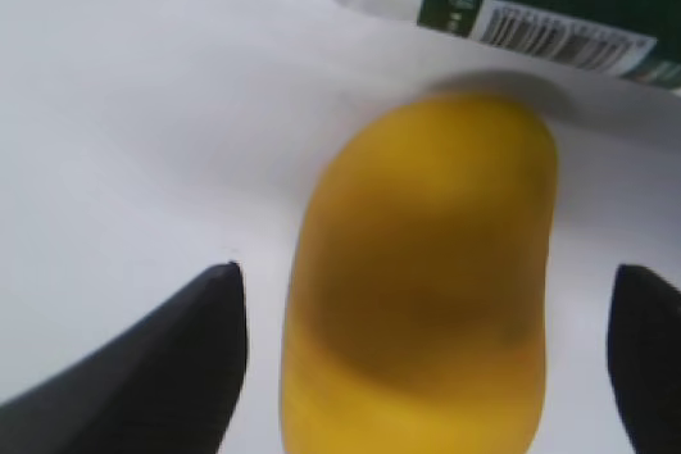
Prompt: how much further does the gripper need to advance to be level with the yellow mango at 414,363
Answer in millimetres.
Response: 8

